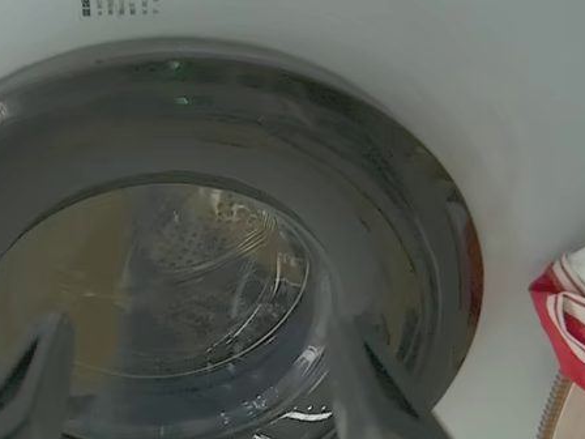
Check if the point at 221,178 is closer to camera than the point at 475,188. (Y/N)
Y
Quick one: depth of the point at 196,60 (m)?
0.370 m
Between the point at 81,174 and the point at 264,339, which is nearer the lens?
the point at 81,174
